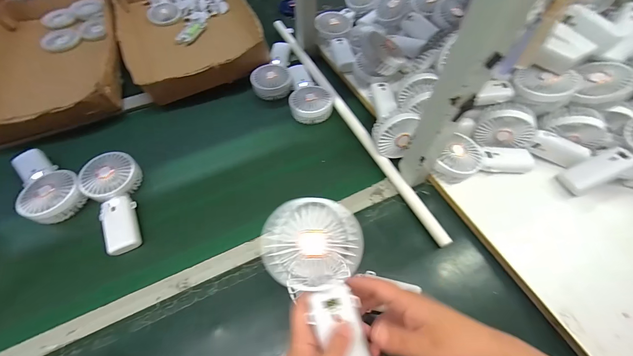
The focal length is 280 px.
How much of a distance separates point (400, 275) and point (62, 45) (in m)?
0.96

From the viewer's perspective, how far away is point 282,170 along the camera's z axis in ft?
1.82

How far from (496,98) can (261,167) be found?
1.422ft

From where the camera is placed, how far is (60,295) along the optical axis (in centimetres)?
43.1

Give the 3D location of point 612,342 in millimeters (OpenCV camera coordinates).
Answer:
(383, 213, 357)

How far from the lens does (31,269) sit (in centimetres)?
43.0

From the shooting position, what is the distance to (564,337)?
364 millimetres

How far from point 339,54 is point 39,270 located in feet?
2.25

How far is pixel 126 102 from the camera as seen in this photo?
607 millimetres

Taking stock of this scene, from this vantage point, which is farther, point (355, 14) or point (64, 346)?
point (355, 14)

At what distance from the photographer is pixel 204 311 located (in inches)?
15.19

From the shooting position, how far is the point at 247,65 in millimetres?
613

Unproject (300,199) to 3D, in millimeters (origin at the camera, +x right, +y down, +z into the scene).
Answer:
(-16, 21, 274)

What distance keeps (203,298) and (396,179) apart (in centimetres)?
35.8

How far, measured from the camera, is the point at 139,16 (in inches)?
30.89

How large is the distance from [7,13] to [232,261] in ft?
3.07

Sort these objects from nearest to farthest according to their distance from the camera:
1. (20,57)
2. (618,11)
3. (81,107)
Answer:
(618,11)
(81,107)
(20,57)

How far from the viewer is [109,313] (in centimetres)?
38.4

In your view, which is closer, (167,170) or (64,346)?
(64,346)

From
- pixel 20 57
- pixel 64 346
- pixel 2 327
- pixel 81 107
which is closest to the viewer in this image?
pixel 64 346

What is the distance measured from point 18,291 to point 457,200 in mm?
802

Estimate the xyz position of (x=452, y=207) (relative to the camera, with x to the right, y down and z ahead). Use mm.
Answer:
(231, 51, 469)
